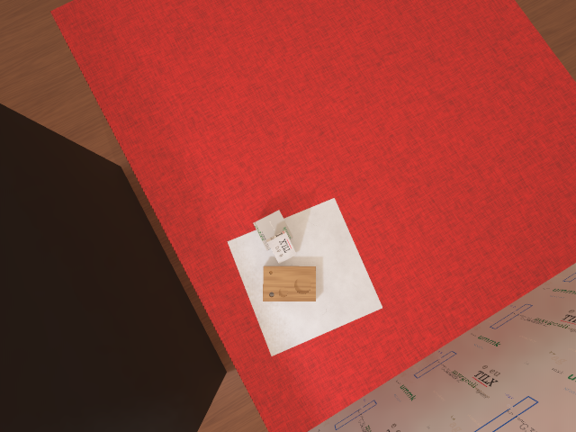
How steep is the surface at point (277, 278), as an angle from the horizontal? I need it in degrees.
Roughly 1°

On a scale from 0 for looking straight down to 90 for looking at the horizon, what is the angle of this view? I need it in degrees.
Roughly 7°

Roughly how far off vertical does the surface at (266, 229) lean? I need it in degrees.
Roughly 90°

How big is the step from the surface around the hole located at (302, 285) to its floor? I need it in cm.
Roughly 0.5cm

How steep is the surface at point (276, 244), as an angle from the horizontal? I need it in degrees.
Roughly 45°

